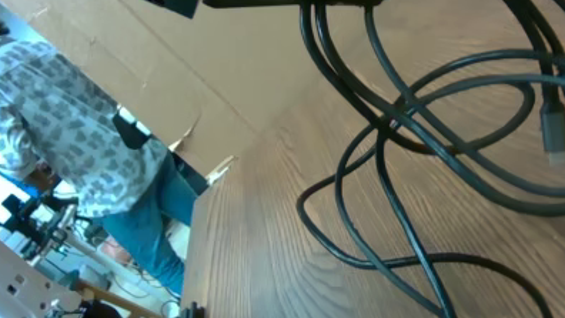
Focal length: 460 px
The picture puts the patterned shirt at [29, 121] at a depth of 1528 millimetres.
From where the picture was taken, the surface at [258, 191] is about 765 millimetres away.
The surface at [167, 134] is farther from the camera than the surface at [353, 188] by 412 millimetres.
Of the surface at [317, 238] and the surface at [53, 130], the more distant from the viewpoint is the surface at [53, 130].
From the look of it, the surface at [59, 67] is 1642 millimetres from the camera.
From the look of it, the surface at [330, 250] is 485 millimetres from the camera.
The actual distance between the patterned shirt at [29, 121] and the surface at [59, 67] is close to 233 millimetres.
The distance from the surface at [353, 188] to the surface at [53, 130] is 1330 millimetres.
